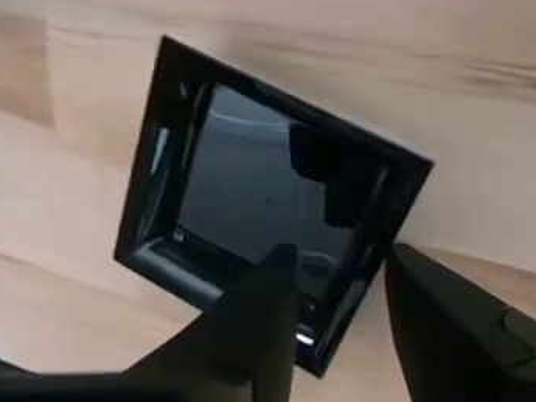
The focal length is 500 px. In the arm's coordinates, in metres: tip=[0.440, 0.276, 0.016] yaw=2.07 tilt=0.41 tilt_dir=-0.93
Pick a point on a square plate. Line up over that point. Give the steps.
Square plate: pixel (268, 219)
Going straight down, the gripper lands at: (348, 260)
Offset right in the image ≈ -0.020 m
Offset up in the image ≈ 0.005 m
Image right, in the arm's axes = (cos(yaw), sin(yaw)) = (cos(2.07), sin(2.07)) = (-0.479, 0.878)
Image up, in the arm's axes = (-sin(yaw), cos(yaw)) = (-0.878, -0.479)
Move = offset right × image right + offset up × image up = -0.020 × (-0.479, 0.878) + 0.005 × (-0.878, -0.479) = (0.005, -0.020) m
Target = tip + move = (0.440, 0.276) + (0.005, -0.020) = (0.445, 0.256) m
Length of the move = √(0.005² + (-0.020)²) = 0.021 m
Lined up already (within 0.02 m)? 0.021 ≥ 0.02, so no
